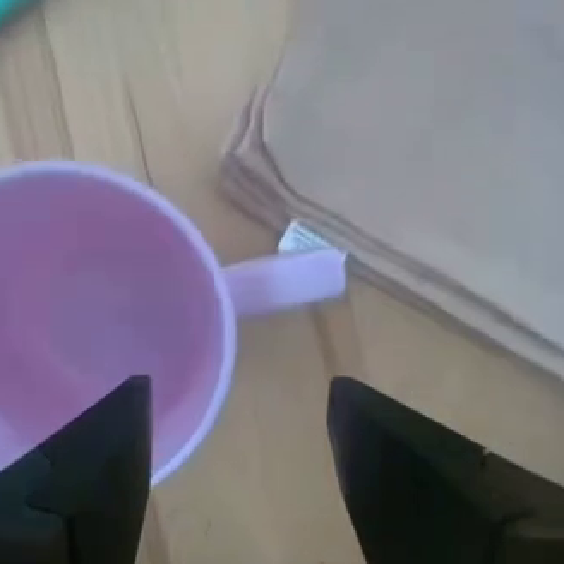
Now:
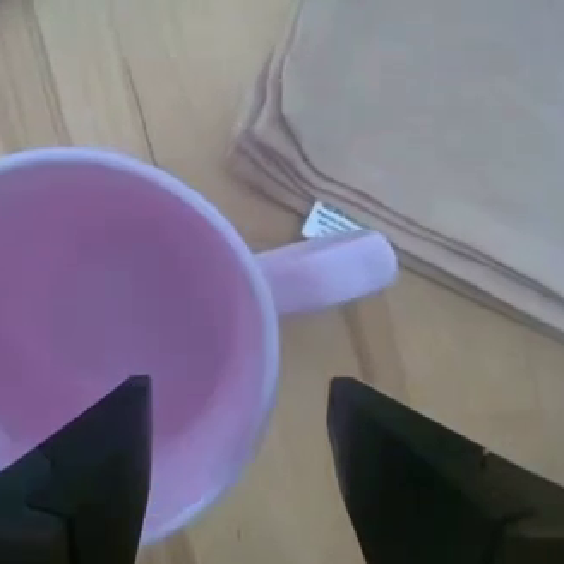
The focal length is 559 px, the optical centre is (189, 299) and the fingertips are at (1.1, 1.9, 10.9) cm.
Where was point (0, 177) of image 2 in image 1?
[4, 185]
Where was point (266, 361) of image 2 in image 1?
[222, 364]
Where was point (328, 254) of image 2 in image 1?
[286, 266]
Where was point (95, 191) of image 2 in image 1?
[88, 199]
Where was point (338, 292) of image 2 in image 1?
[290, 301]
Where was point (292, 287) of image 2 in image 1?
[252, 296]
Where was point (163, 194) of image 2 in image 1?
[145, 208]
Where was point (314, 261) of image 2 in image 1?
[273, 273]
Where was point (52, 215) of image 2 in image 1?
[51, 219]
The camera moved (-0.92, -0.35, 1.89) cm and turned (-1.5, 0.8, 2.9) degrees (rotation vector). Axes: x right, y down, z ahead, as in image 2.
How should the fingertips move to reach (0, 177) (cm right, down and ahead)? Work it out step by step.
Same point in image 1: (4, 185)
Lens distortion: small
Corrected for the turn = (4, 185) rotated by (1.5, -0.8, -2.9) degrees = (-12, 179)
Disparity in x = -12 - 0 = -12 px
Pixels from centre = -12 - 189 = -201 px
Depth = (focal length · move right - pixels from centre · move ahead) / disparity = (559 · (-0.92) - (-201) · 1.89) / (-12) = (-514.28 - (-379.89)) / (-12) = -134.39 / (-12) = 11.2 cm
Right of the camera = (x - centre x) · depth / focal length = (0 - 189) · 11.2 / 559 = -3.8 cm
Down from the camera = (y - centre y) · depth / focal length = (177 - 299) · 11.2 / 559 = -2.4 cm
From the fingertips = (right, down, depth) - fingertips = (-3.8, -2.4, 11.2) - (1.1, 1.9, 10.9) = (-4.9, -4.3, 0.3) cm
Between the fingers? no
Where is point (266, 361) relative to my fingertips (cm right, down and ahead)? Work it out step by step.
Same point in image 1: (222, 364)
Lens distortion: small
Corrected for the turn = (222, 364) rotated by (1.5, -0.8, -2.9) degrees = (217, 348)
Disparity in x = 217 - 266 = -49 px
Pixels from centre = 217 - 189 = 28 px
Depth = (focal length · move right - pixels from centre · move ahead) / disparity = (559 · (-0.92) - 28 · 1.89) / (-49) = (-514.28 - 52.92) / (-49) = -567.2 / (-49) = 11.6 cm
Right of the camera = (x - centre x) · depth / focal length = (266 - 189) · 11.6 / 559 = 1.6 cm
Down from the camera = (y - centre y) · depth / focal length = (361 - 299) · 11.6 / 559 = 1.3 cm
From the fingertips = (right, down, depth) - fingertips = (1.6, 1.3, 11.6) - (1.1, 1.9, 10.9) = (0.5, -0.6, 0.7) cm
Between the fingers? maybe
